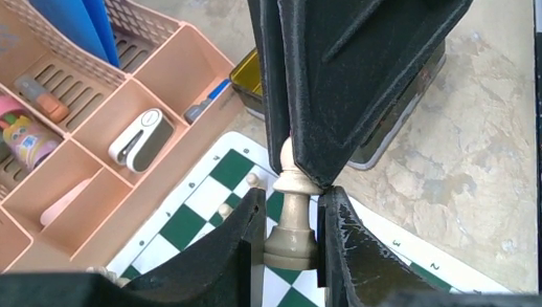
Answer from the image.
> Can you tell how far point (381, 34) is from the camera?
13.9 cm.
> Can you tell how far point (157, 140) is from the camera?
47.3 cm.
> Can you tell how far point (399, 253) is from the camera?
37.9 cm.
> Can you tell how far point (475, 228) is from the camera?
36.9 cm.
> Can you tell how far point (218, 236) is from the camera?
10.3 cm.
